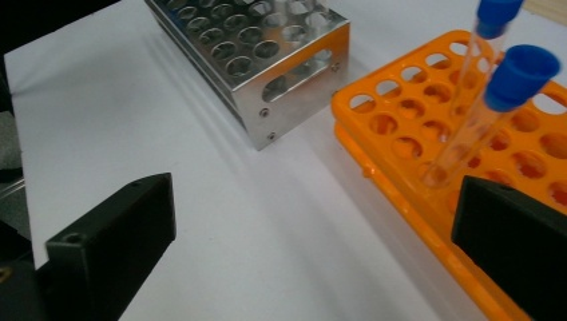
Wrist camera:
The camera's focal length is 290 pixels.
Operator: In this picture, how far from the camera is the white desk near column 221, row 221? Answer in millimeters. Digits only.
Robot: 226
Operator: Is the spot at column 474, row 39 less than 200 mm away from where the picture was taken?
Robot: Yes
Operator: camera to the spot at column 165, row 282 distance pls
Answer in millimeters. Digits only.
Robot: 208
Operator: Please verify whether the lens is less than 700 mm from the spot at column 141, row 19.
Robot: Yes
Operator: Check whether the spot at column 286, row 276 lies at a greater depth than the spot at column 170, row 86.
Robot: No
